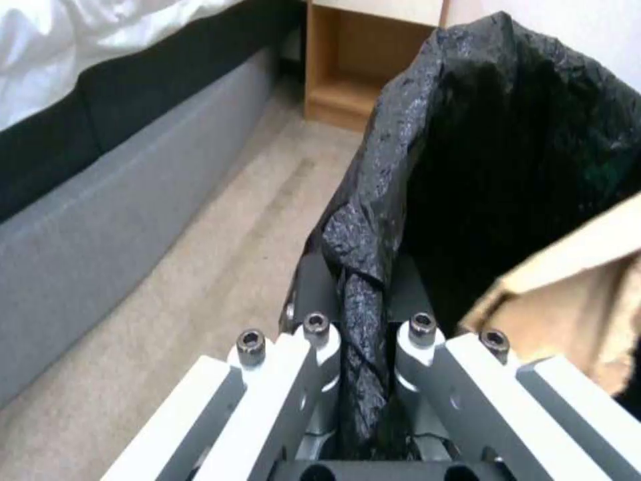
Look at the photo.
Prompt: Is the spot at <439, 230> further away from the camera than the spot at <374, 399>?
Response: Yes

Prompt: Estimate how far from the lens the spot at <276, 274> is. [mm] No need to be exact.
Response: 666 mm

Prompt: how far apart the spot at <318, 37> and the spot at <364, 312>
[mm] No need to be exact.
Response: 1102 mm

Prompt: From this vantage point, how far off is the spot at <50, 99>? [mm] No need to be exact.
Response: 396 mm

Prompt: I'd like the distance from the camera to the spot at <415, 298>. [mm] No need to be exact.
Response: 103 mm

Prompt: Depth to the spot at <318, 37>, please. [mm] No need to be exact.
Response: 1065 mm

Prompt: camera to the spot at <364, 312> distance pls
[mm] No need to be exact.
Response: 94 mm

